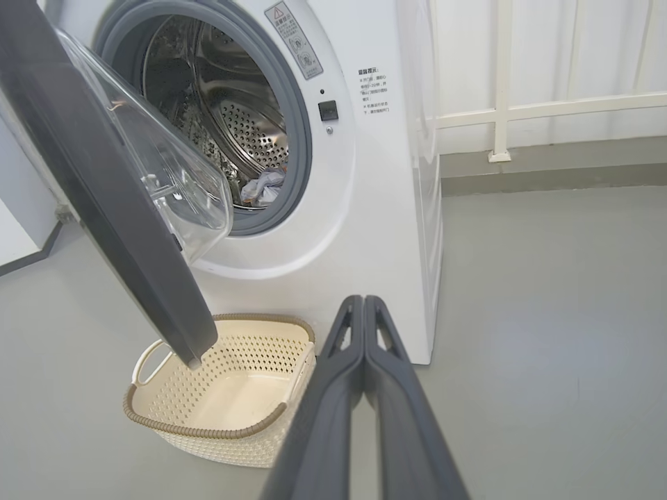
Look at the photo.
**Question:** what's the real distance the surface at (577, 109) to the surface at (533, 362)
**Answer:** Approx. 90.4 cm.

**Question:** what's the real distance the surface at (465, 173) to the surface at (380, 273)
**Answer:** Approx. 79.2 cm.

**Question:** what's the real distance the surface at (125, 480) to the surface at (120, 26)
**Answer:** Approx. 66.0 cm.

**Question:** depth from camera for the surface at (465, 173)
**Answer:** Approx. 112.9 cm.

